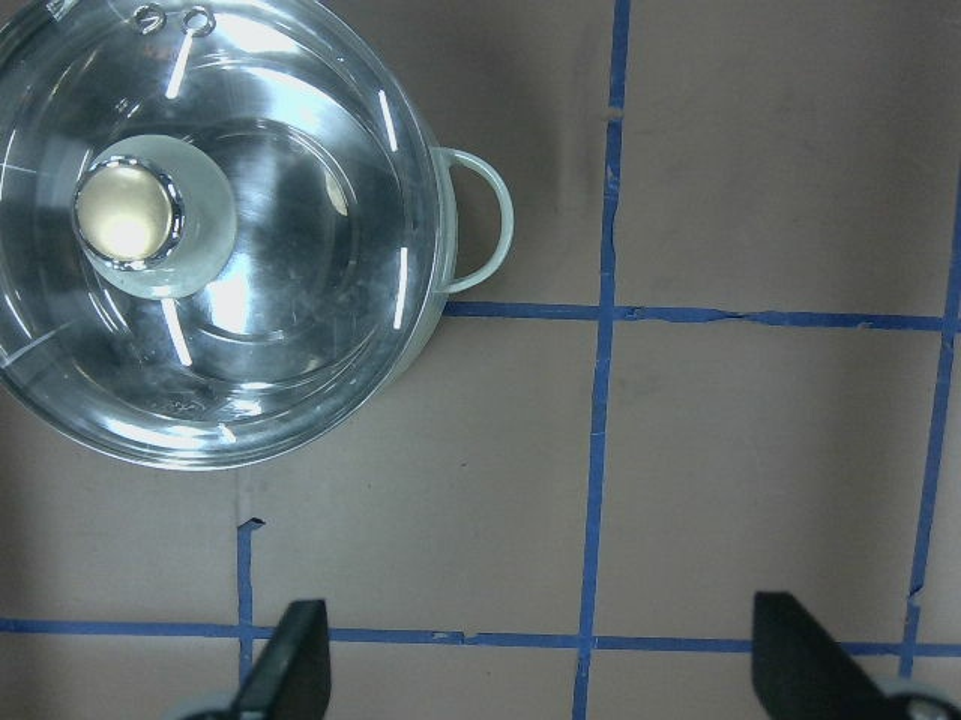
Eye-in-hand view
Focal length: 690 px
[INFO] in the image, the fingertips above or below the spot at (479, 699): above
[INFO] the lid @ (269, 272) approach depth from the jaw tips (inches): 9.1
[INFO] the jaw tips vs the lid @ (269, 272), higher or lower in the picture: lower
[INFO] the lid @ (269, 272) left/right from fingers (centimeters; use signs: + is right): -13.1
